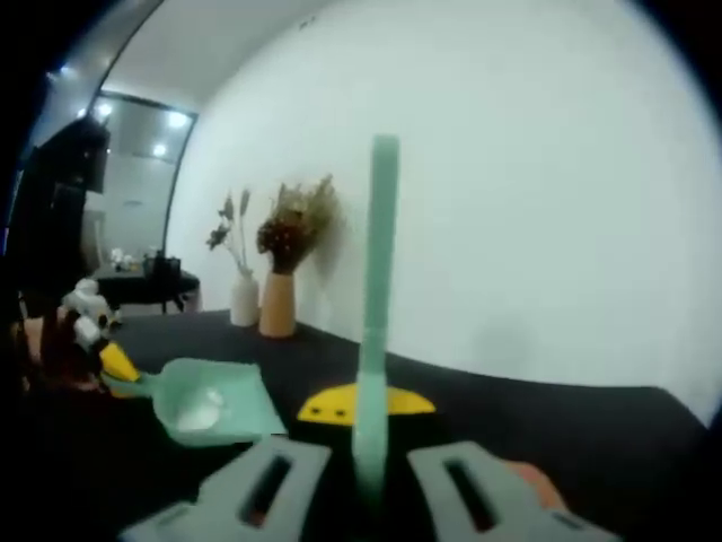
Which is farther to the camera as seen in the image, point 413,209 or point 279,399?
point 413,209

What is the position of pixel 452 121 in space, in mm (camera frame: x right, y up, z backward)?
(182, 333, -424)

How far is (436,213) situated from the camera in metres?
0.451

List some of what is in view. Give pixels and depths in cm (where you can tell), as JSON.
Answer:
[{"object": "white vase", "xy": [243, 300], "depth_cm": 51.0}, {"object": "dustpan", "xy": [213, 398]}]

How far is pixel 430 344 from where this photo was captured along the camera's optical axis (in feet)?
1.487

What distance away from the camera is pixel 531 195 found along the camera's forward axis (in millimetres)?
353

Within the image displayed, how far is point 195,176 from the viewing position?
122.6 cm

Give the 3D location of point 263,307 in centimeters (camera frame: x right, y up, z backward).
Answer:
(-23.6, -7.9, -47.8)

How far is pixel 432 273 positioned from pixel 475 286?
8.9 centimetres

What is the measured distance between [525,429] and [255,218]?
0.917 metres

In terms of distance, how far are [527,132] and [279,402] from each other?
640 mm

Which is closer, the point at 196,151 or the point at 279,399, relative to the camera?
the point at 279,399

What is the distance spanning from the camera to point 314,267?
609mm

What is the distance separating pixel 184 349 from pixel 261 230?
0.953ft

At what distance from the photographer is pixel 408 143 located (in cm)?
47.8

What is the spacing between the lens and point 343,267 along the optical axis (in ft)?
1.844

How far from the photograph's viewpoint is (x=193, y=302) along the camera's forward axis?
43.82 inches

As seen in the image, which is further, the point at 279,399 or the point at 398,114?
the point at 398,114
